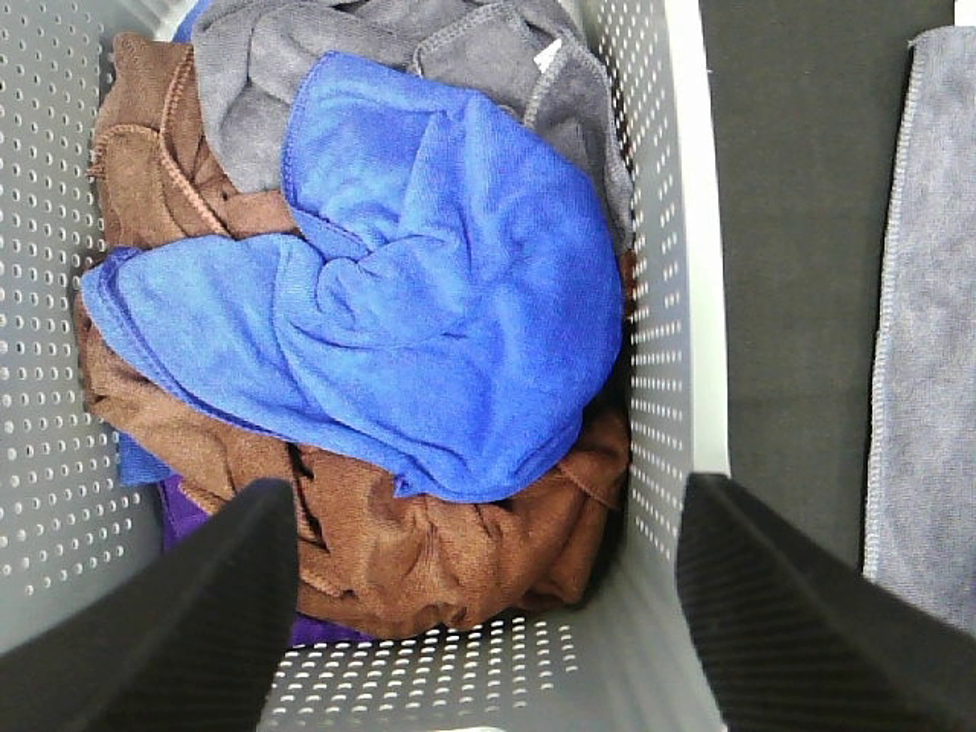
Aligning the TCP with the blue cloth seen at <432, 339> requires a shift to the left.
For pointing at the brown cloth seen at <391, 568>, the required shift in the wrist image is down.
To line the gripper up with the brown cloth seen at <391, 568>, it needs to move 3.8 centimetres to the left.
The forward distance from the fingertips along the approach axis to the brown cloth seen at <391, 568> is 16.8 centimetres.
